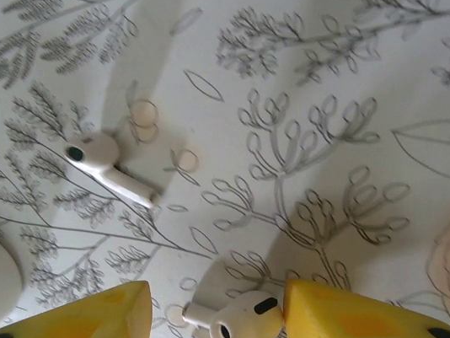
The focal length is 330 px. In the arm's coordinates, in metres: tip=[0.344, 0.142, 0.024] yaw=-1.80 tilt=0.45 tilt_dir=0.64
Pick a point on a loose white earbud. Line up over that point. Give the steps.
Loose white earbud: pixel (241, 325)
Spot straight below the gripper: (230, 278)
Error right in the picture ≈ 0.008 m
Error up in the picture ≈ -0.006 m
Picture right, in the arm's axes = (cos(yaw), sin(yaw)) = (cos(-1.80), sin(-1.80)) = (-0.227, -0.974)
Picture up, in the arm's axes = (-sin(yaw), cos(yaw)) = (0.974, -0.227)
Move = error right * picture right + error up * picture up = 0.008 * (-0.227, -0.974) + (-0.006) * (0.974, -0.227) = (-0.008, -0.006) m
New position = tip + move = (0.344, 0.142) + (-0.008, -0.006) = (0.336, 0.136) m
Distance to move = sqrt((-0.008)^2 + (-0.006)^2) = 0.010 m
Already lined up (within 0.02 m)? 0.010 < 0.02, so yes
